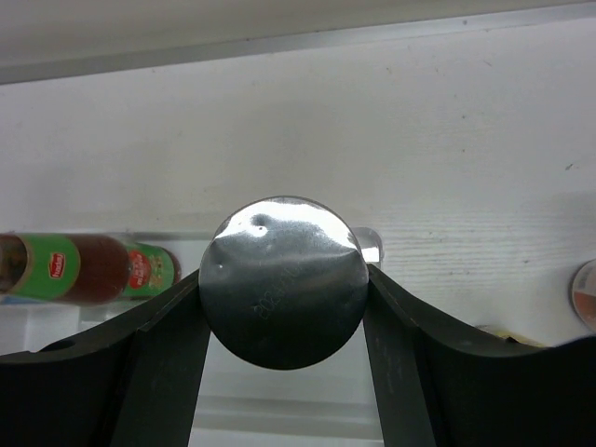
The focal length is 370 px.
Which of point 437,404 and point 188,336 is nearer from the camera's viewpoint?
point 437,404

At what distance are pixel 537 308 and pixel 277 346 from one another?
0.883ft

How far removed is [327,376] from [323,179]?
0.175 metres

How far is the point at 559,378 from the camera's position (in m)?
0.040

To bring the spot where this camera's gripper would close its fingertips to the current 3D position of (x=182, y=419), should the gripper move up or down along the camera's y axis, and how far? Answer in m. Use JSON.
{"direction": "down", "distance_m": 0.037}

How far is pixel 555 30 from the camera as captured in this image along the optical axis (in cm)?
33.3

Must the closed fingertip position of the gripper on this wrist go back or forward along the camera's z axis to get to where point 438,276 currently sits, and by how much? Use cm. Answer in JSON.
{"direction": "forward", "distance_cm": 16.1}

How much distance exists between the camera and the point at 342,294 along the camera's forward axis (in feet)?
0.380

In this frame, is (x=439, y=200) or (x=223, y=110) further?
(x=223, y=110)

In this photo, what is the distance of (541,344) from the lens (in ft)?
0.946

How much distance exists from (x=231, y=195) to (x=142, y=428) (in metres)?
0.287

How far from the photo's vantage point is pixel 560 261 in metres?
0.297

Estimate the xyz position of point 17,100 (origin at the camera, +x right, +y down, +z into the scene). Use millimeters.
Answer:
(-329, -148, 421)

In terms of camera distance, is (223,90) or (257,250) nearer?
(257,250)

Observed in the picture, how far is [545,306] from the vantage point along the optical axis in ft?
0.961

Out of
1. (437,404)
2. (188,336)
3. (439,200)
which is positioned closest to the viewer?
(437,404)

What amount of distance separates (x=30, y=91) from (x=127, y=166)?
0.167m

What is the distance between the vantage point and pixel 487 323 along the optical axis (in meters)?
0.297

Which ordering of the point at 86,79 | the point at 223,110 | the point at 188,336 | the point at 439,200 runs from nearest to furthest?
the point at 188,336 < the point at 439,200 < the point at 223,110 < the point at 86,79

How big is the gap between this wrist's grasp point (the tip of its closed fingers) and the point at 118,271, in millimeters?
160

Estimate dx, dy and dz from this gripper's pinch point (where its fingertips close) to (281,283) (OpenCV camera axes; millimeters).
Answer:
(-1, -1, -34)

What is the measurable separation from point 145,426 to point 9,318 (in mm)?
391

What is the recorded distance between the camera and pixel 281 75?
14.58 inches

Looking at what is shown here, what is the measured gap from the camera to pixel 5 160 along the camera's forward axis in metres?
0.408

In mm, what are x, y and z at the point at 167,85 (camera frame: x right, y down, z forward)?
(-142, -152, 391)

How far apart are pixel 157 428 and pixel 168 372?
0.013m

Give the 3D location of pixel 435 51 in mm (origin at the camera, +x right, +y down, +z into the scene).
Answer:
(130, -168, 348)
